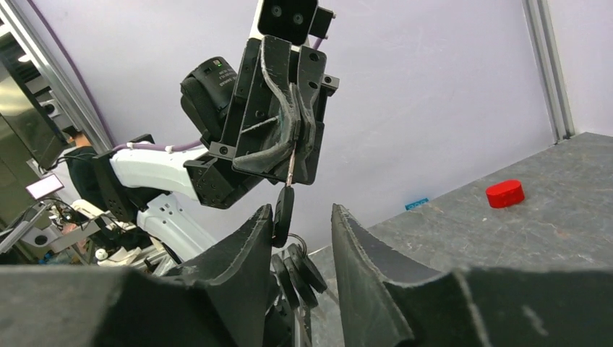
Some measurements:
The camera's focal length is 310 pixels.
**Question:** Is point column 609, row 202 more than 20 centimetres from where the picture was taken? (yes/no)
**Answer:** Yes

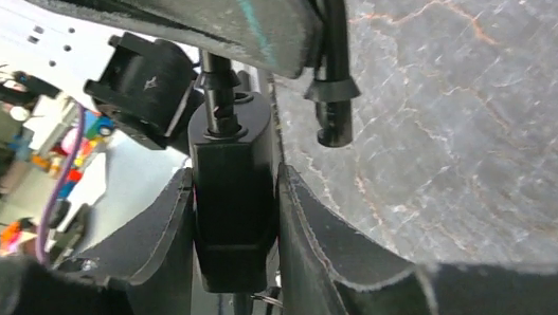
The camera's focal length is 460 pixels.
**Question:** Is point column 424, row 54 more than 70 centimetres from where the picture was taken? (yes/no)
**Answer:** No

